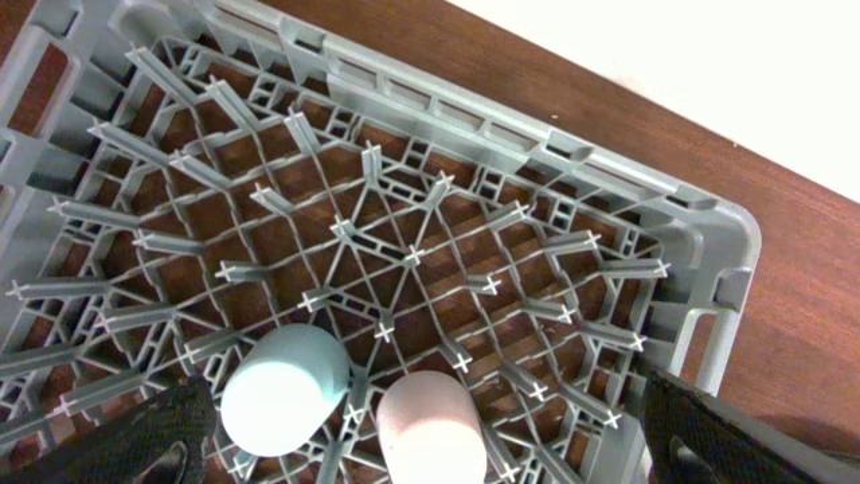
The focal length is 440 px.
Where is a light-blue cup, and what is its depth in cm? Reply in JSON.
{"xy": [288, 383], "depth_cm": 25.0}
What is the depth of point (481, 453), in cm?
26.0
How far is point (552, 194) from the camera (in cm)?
37.0
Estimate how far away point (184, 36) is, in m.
0.347
